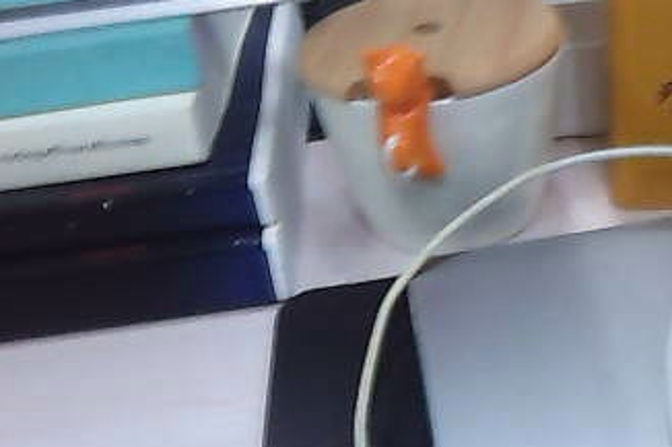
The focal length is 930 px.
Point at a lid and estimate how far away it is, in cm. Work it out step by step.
Location: (481, 36)
Endpoints: (306, 40), (561, 40)
Size in the image = 561 - 306 = 255 px
Actual size ≈ 10.3 cm
Depth = focal length × actual size / size in the image = 930 × 10.3 / 255 = 37.6 cm
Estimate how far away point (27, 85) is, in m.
0.364
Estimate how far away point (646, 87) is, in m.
0.366
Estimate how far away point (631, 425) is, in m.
0.267
